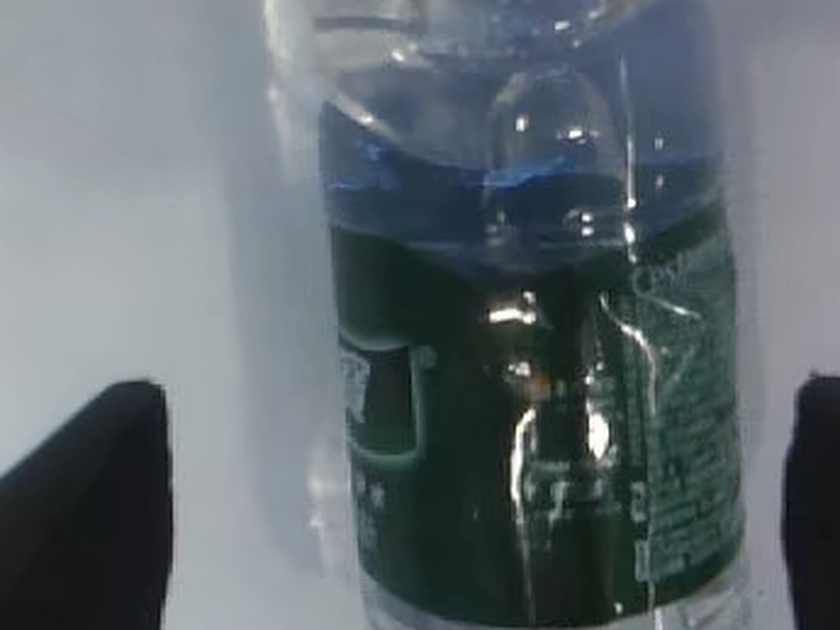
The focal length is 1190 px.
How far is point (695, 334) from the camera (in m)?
0.165
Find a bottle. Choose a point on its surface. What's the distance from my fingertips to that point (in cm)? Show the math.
Where the fingertips would meet: pixel (480, 465), depth ≈ 12.0 cm
Bottle: pixel (519, 152), depth ≈ 15.6 cm
Ahead = object depth − fingertip depth = 15.6 − 12.0 = 3.6 cm
Right of the fingertips ≈ 0.6 cm
Down from the fingertips ≈ -3.1 cm
Distance = √(ahead² + right² + down²) = √(3.6² + 0.6² + (-3.1)²) = 4.8 cm
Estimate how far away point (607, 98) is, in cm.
15.7
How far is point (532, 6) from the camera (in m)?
0.155
